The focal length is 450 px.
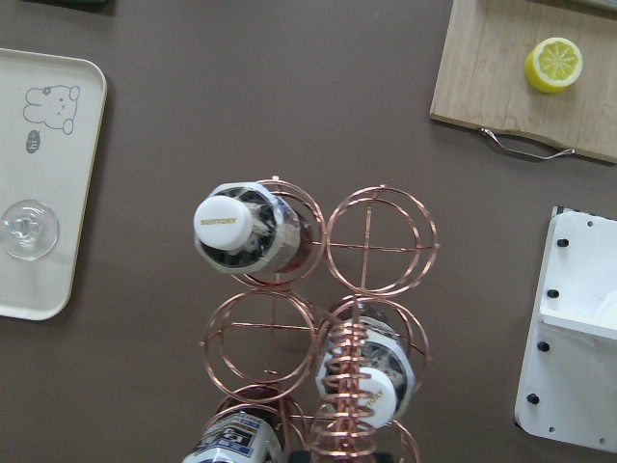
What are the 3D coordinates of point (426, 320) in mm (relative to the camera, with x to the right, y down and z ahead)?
(137, 101, 521)

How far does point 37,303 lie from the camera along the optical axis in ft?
1.695

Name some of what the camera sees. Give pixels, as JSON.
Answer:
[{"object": "rose-gold wire basket", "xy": [370, 249]}]

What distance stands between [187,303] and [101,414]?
0.157 meters

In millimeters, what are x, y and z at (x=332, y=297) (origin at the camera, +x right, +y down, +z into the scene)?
(27, 74, 523)

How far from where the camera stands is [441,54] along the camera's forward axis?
54.5 centimetres

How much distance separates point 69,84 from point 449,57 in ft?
1.489

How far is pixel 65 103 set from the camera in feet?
1.752

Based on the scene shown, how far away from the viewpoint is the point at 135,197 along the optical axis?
1.735 ft

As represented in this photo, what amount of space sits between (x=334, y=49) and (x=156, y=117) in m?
0.229

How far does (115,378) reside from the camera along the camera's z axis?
51.3cm

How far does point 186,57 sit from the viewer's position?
1.779ft

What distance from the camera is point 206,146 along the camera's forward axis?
0.535 m

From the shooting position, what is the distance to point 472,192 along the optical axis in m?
0.533
